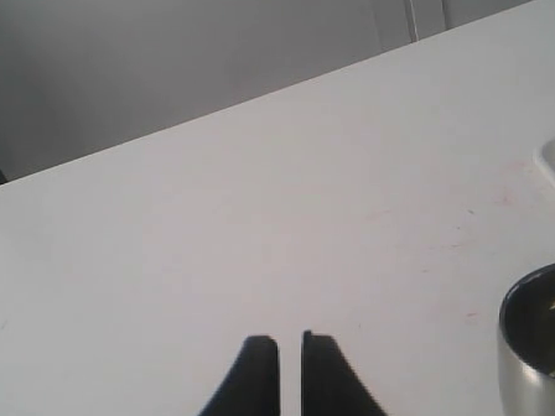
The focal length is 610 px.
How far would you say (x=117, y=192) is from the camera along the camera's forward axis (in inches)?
24.98

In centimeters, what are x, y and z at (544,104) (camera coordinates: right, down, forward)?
(23.2, -9.0, 53.5)

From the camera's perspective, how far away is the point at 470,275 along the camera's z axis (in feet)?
1.358

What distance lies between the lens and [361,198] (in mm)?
508

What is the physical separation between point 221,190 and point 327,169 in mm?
104

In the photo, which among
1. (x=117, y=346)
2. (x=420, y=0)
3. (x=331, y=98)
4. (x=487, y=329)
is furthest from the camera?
(x=420, y=0)

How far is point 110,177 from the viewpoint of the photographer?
0.662 m

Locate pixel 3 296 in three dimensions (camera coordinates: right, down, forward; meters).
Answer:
(-0.248, 0.080, 0.556)

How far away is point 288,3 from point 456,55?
1.100 ft

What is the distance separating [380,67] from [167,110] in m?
0.461

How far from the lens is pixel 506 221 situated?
17.35 inches

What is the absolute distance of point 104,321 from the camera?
48.8 cm

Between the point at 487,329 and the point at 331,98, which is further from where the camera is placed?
the point at 331,98

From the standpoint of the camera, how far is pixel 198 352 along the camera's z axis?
43.6 centimetres

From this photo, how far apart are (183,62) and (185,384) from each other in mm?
647

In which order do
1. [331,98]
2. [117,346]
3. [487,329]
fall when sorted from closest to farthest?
[487,329], [117,346], [331,98]

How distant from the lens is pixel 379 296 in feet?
1.389

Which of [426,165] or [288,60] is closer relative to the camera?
[426,165]

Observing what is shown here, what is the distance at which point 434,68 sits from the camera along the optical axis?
0.639 metres

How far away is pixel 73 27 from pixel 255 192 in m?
0.510

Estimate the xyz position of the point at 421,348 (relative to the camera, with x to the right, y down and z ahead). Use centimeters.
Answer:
(9.1, 8.9, 38.5)

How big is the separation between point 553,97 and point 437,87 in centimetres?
10.9

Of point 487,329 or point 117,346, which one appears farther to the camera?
point 117,346
